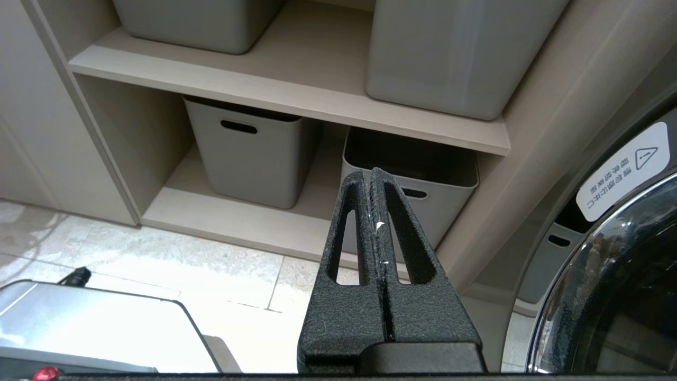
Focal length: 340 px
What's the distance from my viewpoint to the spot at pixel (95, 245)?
796mm
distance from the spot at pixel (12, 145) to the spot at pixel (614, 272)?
990mm
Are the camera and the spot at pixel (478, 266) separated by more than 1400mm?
no
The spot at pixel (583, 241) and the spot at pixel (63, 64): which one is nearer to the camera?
the spot at pixel (583, 241)
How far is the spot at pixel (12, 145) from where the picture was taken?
665mm
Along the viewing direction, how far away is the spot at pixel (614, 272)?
295mm
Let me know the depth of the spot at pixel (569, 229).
336mm
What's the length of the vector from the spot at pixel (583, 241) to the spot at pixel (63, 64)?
745mm
